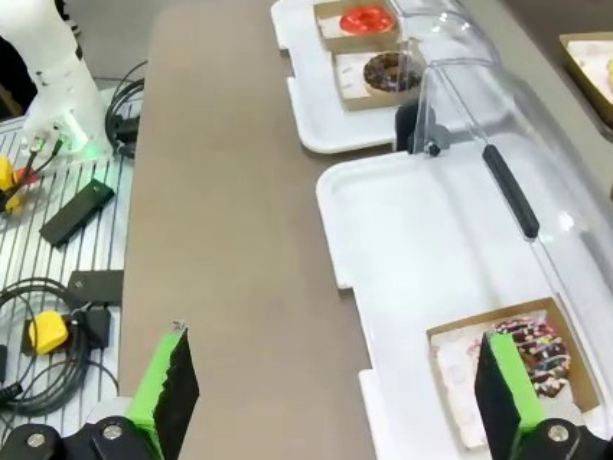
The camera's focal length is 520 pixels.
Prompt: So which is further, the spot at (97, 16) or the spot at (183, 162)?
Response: I think the spot at (97, 16).

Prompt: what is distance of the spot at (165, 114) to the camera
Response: 81.2 cm.

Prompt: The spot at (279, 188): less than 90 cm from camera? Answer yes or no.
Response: Yes

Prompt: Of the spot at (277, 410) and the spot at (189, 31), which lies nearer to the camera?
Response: It's the spot at (277, 410).

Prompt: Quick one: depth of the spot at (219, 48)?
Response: I'd estimate 91.4 cm.

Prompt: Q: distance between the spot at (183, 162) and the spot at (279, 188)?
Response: It comes to 15.6 cm.

